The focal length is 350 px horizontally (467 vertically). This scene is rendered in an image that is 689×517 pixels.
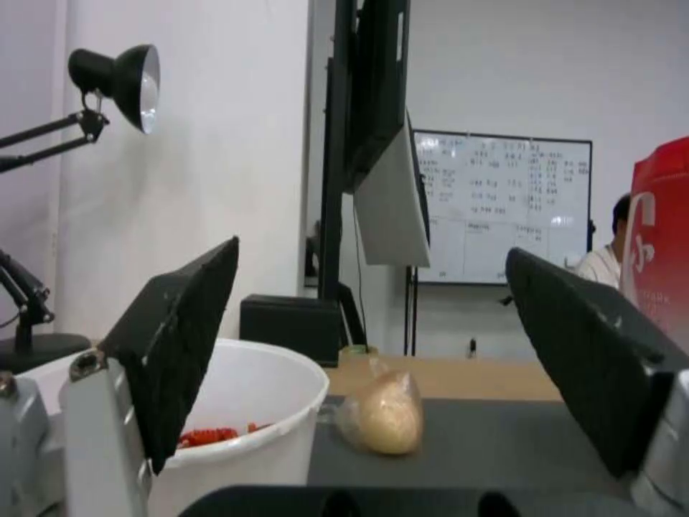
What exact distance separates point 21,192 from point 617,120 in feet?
12.651

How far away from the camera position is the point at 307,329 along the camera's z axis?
0.716m

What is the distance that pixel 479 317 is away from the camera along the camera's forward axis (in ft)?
10.080

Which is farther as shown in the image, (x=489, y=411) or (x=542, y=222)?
(x=542, y=222)

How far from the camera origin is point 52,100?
77.5 cm

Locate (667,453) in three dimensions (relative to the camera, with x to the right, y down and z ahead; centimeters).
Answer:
(6.7, 3.0, 7.2)

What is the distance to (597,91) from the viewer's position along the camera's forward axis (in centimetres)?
294.6

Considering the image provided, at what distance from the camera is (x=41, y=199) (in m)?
0.774

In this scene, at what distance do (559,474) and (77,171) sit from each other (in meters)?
1.017

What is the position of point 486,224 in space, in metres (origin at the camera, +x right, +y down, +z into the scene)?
(1.203, -0.232, 2.903)

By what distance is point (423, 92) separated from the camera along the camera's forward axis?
9.404 feet

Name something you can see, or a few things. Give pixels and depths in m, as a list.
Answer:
- bowl (237, 402): 0.404 m

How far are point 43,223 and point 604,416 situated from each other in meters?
1.009

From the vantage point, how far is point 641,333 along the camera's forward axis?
0.265 feet

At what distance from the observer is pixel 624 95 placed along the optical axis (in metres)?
2.959

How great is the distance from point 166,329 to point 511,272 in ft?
0.358

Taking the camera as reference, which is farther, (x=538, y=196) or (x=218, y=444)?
(x=538, y=196)

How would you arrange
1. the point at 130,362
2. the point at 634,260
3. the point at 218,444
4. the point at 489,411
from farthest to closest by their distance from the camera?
the point at 489,411, the point at 634,260, the point at 218,444, the point at 130,362
